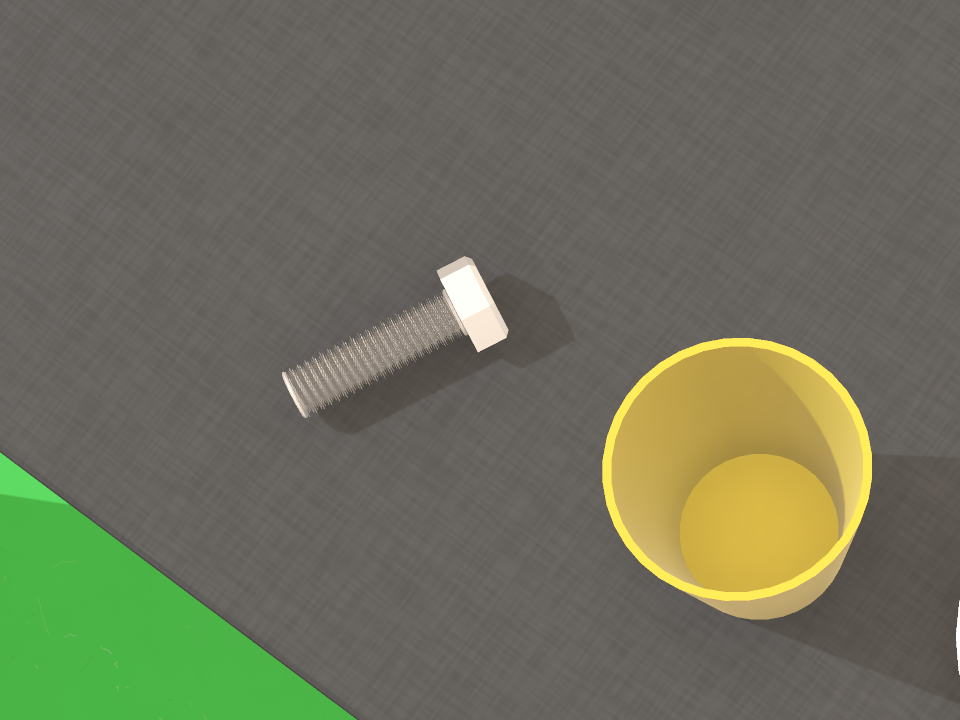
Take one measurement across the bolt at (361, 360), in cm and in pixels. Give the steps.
Actual size ≈ 8.3 cm
Endpoints: (292, 396), (489, 295)
Size in the image = √((489 - 292)² + (396 - 295)²) = 221 px
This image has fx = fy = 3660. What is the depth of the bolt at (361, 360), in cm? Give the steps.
Distance = focal length × actual size / size in the image = 3660 × 8.3 / 221 = 137.5 cm
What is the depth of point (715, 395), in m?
1.291
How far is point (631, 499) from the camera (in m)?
1.273
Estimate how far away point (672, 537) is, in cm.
132.9
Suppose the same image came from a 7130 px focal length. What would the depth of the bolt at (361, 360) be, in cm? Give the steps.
Distance = focal length × actual size / size in the image = 7130 × 8.3 / 221 = 267.8 cm
